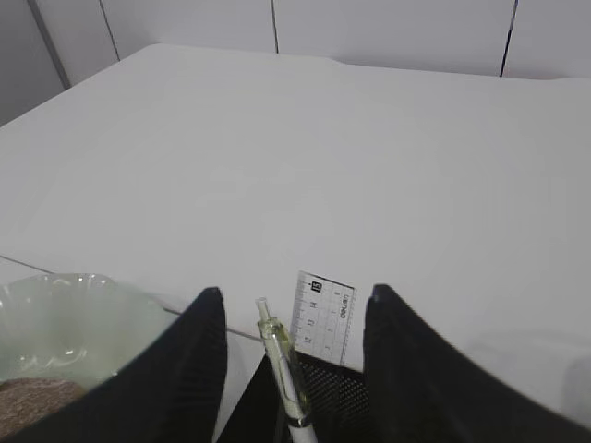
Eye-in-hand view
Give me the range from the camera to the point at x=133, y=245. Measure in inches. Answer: About 18.5 inches
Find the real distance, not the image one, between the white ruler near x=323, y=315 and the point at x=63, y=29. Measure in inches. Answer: About 44.8 inches
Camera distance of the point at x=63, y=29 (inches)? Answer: About 42.8 inches
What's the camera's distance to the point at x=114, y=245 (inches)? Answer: About 18.7 inches
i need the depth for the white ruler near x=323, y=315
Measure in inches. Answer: About 8.6 inches
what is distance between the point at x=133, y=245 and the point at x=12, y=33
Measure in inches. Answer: About 33.8 inches
